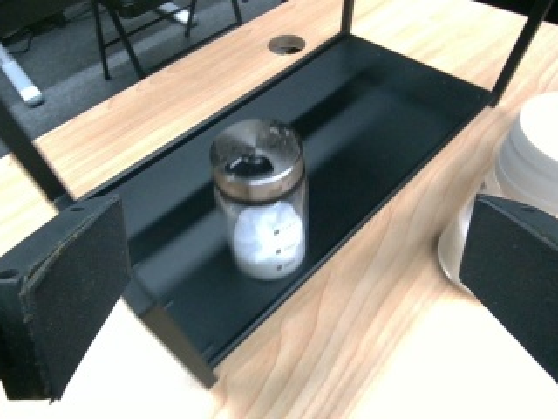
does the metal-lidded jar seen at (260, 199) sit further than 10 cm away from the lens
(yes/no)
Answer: Yes
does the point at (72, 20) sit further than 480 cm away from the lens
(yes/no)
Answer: No
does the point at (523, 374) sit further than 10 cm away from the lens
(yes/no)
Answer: Yes
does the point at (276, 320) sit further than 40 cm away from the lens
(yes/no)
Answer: No
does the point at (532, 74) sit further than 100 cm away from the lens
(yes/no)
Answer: No
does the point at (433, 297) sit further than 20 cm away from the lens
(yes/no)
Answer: Yes
